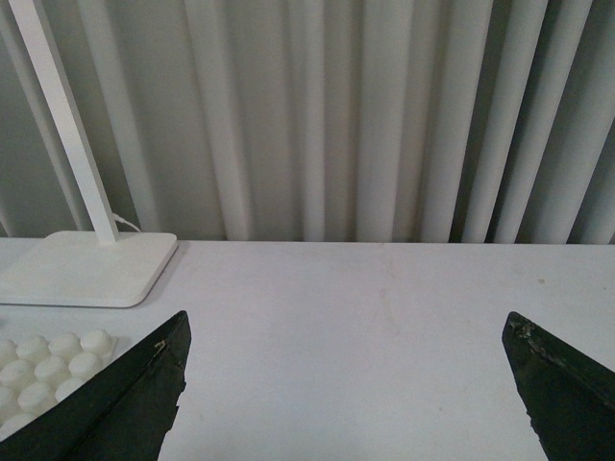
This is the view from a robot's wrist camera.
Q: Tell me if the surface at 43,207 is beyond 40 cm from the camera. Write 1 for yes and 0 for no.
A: 1
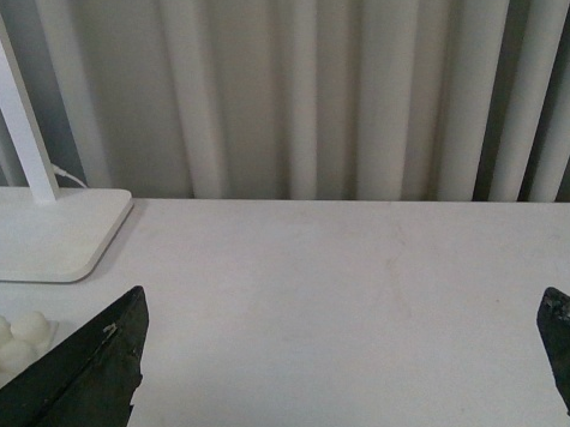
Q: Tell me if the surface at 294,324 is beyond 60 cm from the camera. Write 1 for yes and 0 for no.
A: 0
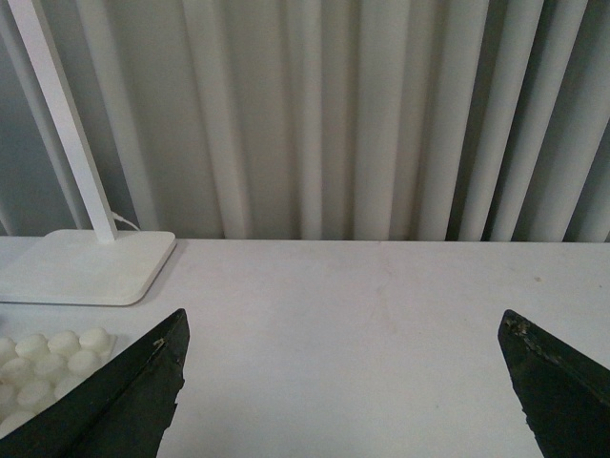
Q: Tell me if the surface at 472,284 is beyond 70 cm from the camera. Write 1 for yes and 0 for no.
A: 0
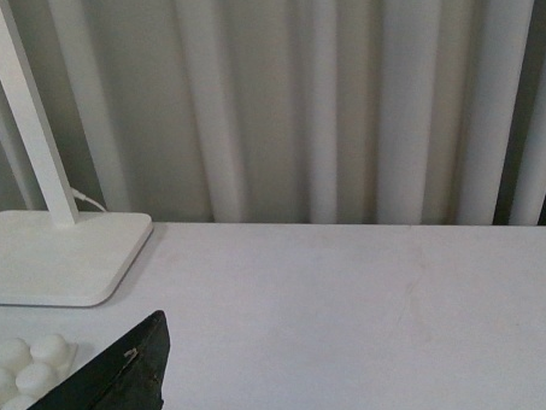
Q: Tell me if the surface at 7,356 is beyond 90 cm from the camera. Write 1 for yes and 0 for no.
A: 0
